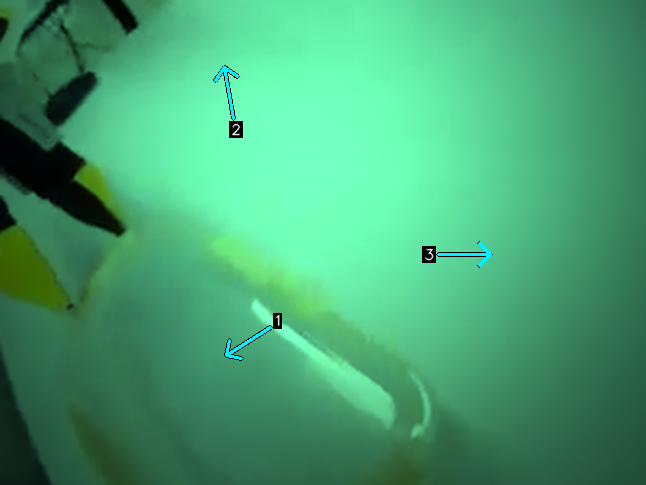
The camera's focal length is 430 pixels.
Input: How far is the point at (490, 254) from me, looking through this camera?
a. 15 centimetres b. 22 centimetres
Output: b
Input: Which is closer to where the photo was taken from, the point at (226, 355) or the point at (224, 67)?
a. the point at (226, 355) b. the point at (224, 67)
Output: a
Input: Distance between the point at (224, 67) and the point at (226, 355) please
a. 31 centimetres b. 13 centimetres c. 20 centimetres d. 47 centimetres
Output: a
